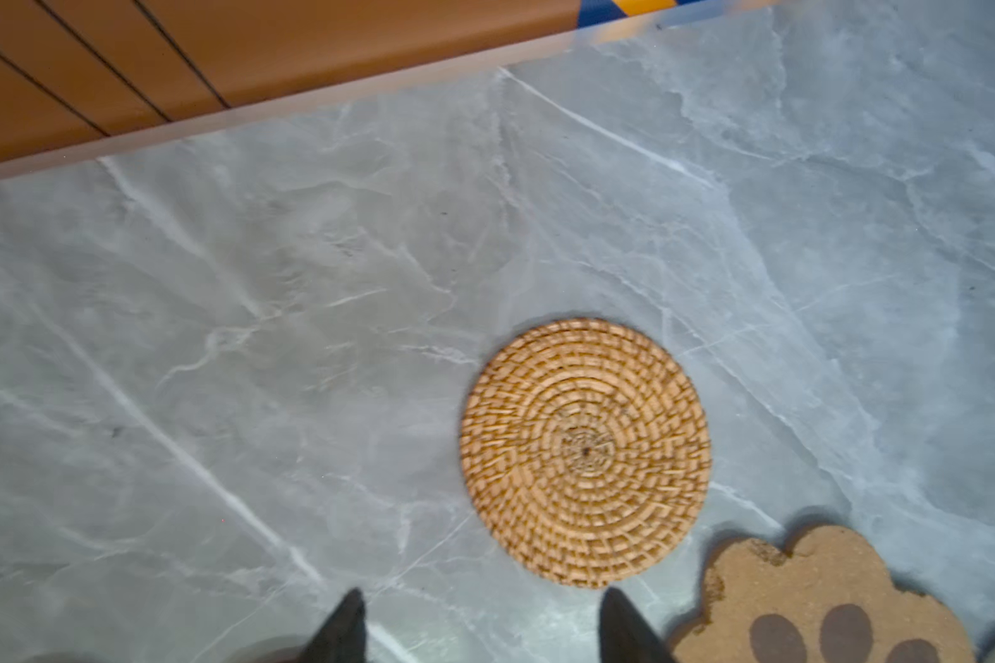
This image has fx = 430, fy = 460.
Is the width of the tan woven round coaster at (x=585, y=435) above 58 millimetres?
yes
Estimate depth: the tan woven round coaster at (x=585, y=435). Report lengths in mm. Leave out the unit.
186
